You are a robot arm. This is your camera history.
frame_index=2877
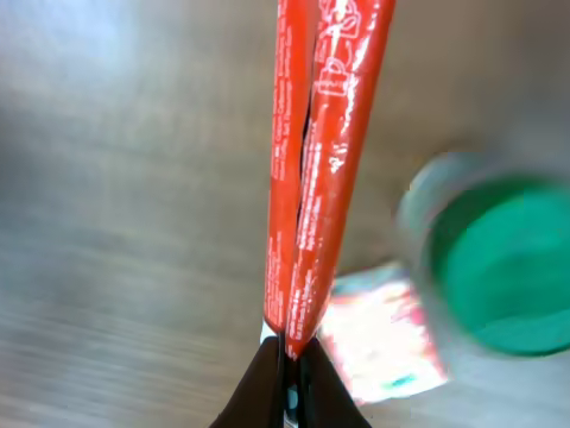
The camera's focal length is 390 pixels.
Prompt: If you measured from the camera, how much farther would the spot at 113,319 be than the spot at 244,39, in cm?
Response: About 6.4 cm further away.

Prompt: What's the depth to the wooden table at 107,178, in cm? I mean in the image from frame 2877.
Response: 22.9 cm from the camera.

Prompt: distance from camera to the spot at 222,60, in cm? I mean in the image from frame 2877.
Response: Close to 20.2 cm.

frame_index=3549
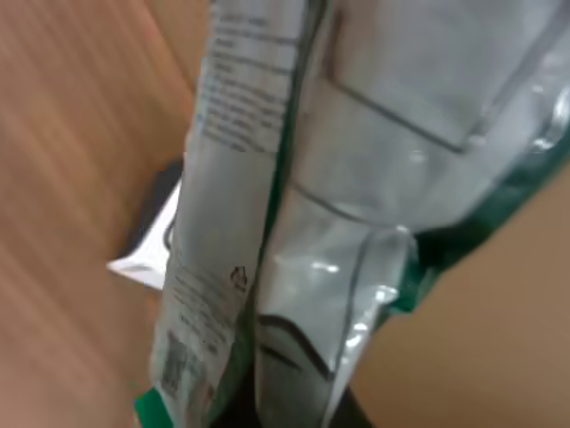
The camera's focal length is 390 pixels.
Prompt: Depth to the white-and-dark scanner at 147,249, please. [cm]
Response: That's 31.9 cm.

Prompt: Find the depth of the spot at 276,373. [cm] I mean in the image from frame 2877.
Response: 7.3 cm.

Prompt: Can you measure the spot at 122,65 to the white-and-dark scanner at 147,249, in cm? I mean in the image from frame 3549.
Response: About 17.8 cm.

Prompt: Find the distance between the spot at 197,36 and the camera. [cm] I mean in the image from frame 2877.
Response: Depth: 19.9 cm.

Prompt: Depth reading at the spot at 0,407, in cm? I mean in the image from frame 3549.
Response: I'd say 28.2 cm.

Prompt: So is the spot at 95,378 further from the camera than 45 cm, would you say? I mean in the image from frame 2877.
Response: No

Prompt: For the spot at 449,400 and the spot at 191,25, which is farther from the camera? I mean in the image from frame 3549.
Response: The spot at 449,400 lies farther out.

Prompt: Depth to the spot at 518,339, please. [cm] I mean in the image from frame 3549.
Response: Looks like 39.4 cm.

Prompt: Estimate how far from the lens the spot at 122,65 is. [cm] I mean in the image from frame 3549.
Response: About 36.3 cm from the camera.

